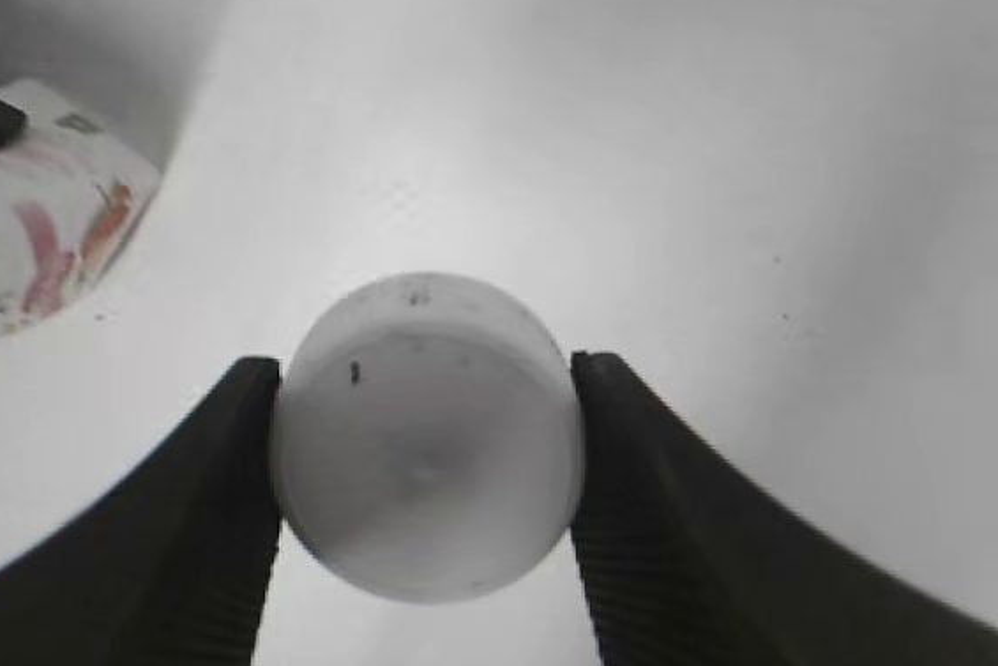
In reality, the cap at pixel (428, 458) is 3.7 cm wide.
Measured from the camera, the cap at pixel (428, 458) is 9.9 cm away.
